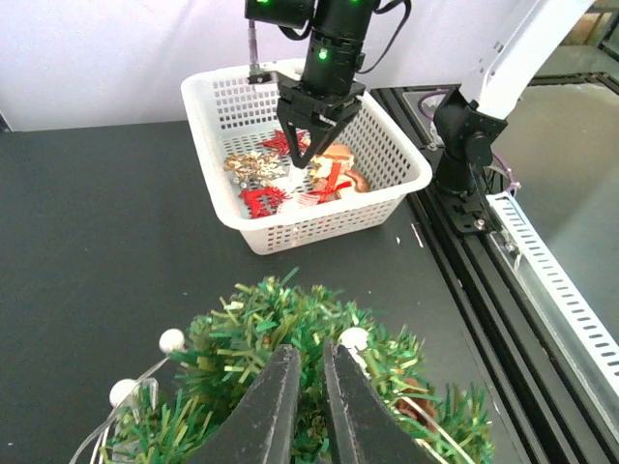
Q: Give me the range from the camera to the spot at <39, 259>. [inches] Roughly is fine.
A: 19in
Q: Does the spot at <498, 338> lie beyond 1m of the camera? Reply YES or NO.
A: NO
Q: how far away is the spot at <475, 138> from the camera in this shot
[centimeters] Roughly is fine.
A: 48cm
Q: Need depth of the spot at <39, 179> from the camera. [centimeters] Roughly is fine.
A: 58cm
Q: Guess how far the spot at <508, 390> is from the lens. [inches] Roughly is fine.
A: 16in
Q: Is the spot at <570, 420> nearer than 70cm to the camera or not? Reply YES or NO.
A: YES
